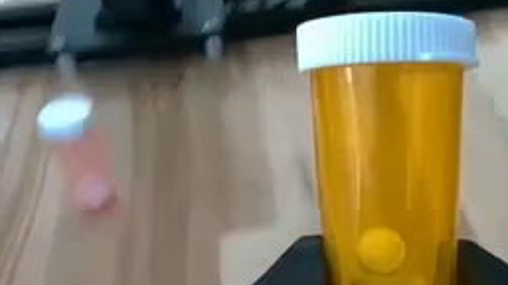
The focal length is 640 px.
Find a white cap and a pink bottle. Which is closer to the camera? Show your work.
White cap: pixel (350, 38), depth ≈ 8.8 cm
Pink bottle: pixel (80, 147), depth ≈ 32.4 cm
Compare the depths: 8.8 < 32.4
Closer to the camera: white cap
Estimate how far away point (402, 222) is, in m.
0.09
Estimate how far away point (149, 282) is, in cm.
31.3
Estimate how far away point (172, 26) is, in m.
0.47
